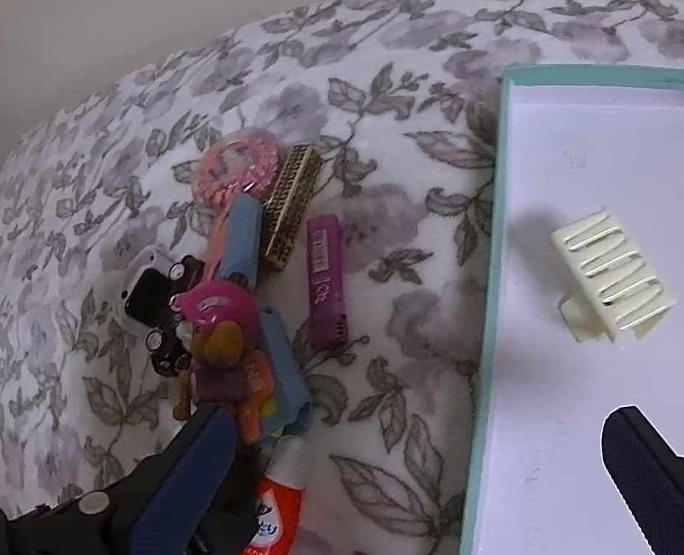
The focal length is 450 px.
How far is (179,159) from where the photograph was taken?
0.376 metres

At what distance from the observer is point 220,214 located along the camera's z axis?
0.893 feet

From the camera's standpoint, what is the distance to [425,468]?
18.9 cm

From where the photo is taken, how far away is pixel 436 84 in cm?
29.3

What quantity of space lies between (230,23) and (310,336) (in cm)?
43.0

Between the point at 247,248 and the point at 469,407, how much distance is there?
0.137 m

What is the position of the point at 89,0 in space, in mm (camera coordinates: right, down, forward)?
(-364, -369, 462)

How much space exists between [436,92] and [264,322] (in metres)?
0.192

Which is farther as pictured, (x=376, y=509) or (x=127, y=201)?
(x=127, y=201)

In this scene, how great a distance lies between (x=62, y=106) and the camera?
25.53 inches

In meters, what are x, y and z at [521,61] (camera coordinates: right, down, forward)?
(0.121, -0.153, 0.274)

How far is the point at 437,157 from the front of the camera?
0.865 feet

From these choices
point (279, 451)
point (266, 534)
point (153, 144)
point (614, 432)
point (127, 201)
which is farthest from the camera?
point (153, 144)

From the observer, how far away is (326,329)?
0.759 ft

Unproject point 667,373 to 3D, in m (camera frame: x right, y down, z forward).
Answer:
(0.142, 0.044, 0.159)

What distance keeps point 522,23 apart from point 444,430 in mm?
301

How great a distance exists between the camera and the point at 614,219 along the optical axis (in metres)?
0.153

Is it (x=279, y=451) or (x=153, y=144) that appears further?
(x=153, y=144)

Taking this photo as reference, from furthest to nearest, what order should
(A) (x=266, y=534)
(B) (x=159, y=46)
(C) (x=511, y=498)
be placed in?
1. (B) (x=159, y=46)
2. (A) (x=266, y=534)
3. (C) (x=511, y=498)

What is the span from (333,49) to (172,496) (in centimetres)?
37.2

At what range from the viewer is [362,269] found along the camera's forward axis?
24.9 cm

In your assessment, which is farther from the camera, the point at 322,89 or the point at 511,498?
the point at 322,89

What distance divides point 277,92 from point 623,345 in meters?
0.311
